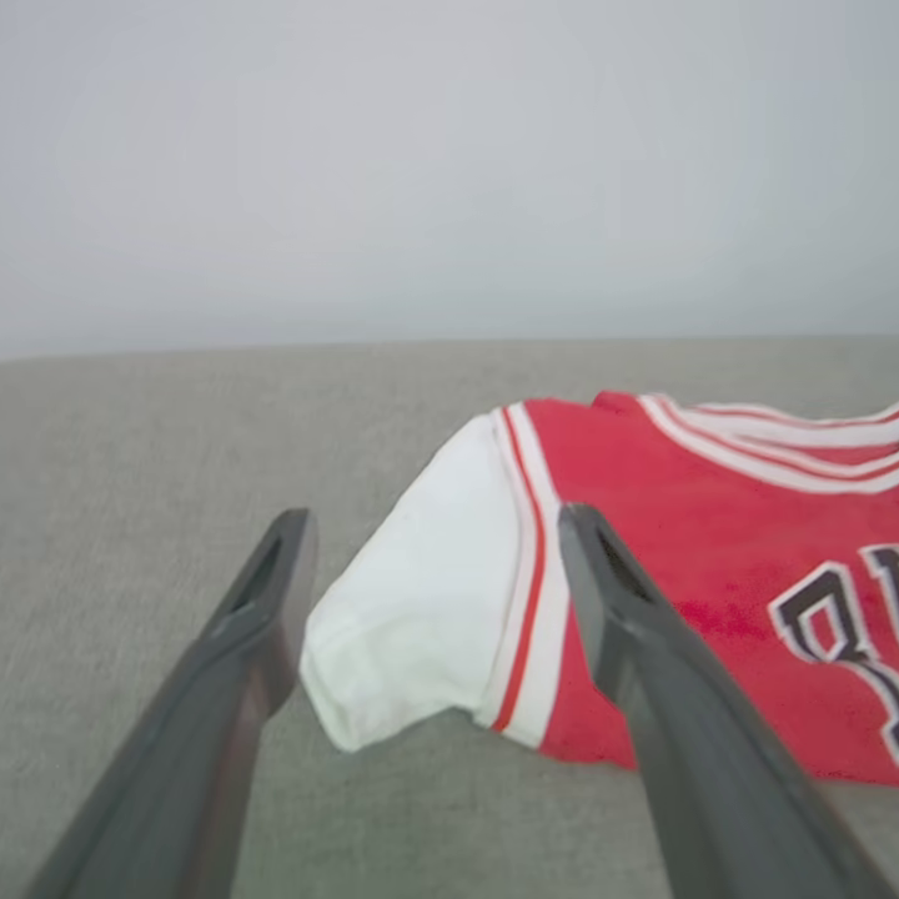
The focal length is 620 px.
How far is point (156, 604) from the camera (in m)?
0.229
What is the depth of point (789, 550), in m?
0.220
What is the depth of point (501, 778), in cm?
18.4
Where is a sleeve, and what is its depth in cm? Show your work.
Location: (410, 616)
Endpoints: (345, 570), (510, 594)
Apparent span = sqrt((510 - 345)^2 + (594 - 570)^2) = 167 px
True span: about 5.9 cm
Depth = focal length * true span / apparent span = 620 * 5.9 / 167 = 21.9 cm
